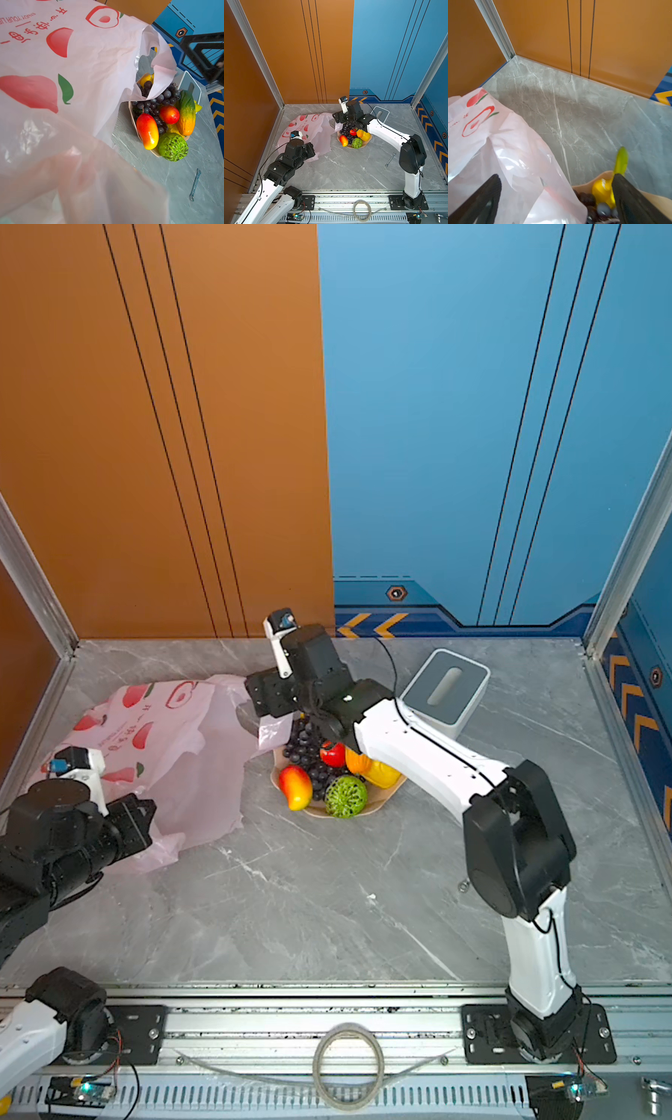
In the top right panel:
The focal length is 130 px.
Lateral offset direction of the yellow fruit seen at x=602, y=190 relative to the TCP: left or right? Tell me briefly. The yellow fruit seen at x=602, y=190? right.
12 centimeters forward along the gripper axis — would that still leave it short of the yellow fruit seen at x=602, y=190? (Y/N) N
